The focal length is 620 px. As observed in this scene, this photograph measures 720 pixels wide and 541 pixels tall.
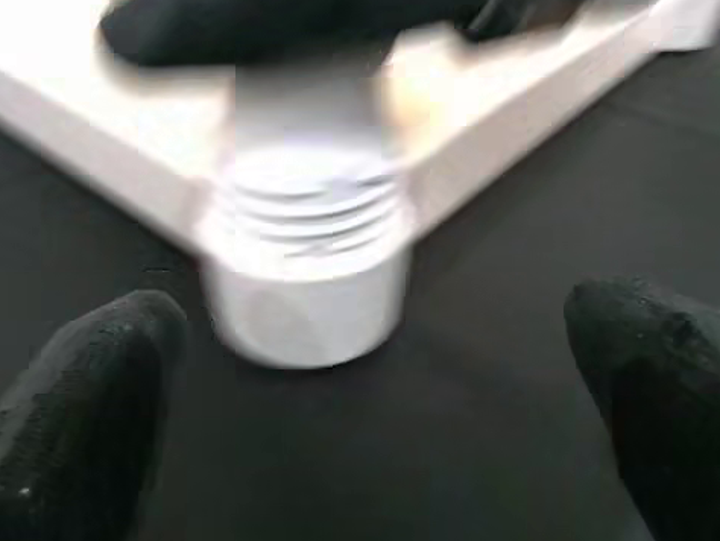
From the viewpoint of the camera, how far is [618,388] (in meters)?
0.085

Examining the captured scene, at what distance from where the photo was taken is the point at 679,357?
74mm

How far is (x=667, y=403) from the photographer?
75mm

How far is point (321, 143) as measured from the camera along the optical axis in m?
0.131

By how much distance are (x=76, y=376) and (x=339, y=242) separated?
81 millimetres

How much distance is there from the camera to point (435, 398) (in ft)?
0.543

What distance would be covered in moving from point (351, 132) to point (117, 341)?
2.90 inches

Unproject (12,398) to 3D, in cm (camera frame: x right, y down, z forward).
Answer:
(-3.9, 1.4, 6.7)

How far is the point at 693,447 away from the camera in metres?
0.071

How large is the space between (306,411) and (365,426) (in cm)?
1.6

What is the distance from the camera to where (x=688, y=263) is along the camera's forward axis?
0.728ft

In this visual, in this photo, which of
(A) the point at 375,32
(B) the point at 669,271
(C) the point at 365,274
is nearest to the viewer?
(A) the point at 375,32

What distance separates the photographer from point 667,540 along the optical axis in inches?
2.97

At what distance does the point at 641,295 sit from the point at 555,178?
177mm

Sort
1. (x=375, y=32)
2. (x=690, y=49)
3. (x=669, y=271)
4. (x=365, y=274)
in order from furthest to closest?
(x=690, y=49) → (x=669, y=271) → (x=365, y=274) → (x=375, y=32)

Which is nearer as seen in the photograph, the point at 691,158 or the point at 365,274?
the point at 365,274

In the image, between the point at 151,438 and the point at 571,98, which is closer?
the point at 151,438

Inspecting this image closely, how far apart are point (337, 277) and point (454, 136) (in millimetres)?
77

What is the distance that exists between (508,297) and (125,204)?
137mm

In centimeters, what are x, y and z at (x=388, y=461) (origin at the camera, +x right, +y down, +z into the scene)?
(0.7, 4.6, 15.1)

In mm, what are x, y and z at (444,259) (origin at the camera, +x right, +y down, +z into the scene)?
(28, -4, 209)

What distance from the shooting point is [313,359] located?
166 mm
